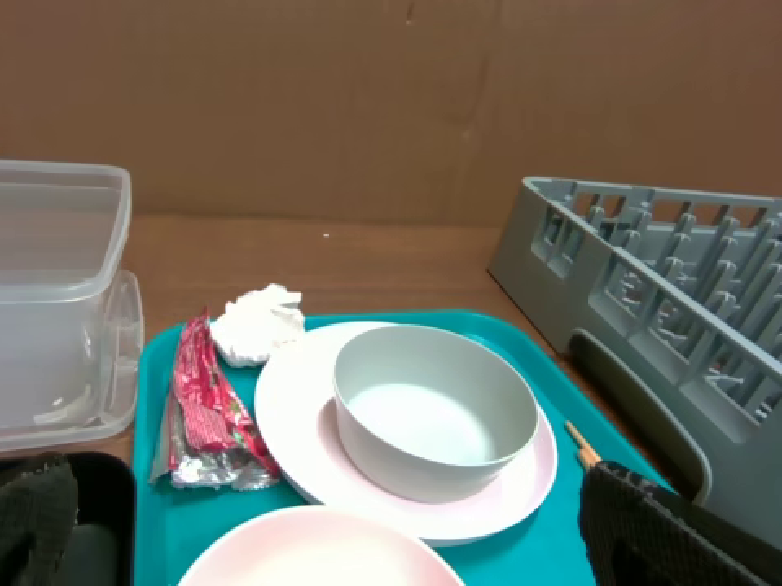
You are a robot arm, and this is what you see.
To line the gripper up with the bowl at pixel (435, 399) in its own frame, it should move 72 millimeters to the right and 152 millimeters down.
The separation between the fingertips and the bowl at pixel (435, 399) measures 280 millimeters.
